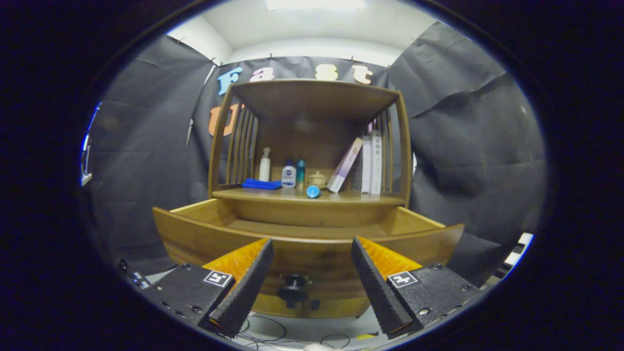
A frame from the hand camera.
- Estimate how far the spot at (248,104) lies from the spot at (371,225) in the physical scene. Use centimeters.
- Approximately 67 centimeters.
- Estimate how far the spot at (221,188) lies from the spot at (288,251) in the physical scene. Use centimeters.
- Approximately 36 centimeters.
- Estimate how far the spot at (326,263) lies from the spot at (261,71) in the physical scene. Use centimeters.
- Approximately 146 centimeters.
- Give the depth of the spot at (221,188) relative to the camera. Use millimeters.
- Approximately 410 millimeters.
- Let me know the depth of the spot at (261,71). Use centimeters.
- Approximately 95 centimeters.
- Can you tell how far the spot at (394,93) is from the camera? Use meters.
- Approximately 0.39 meters.
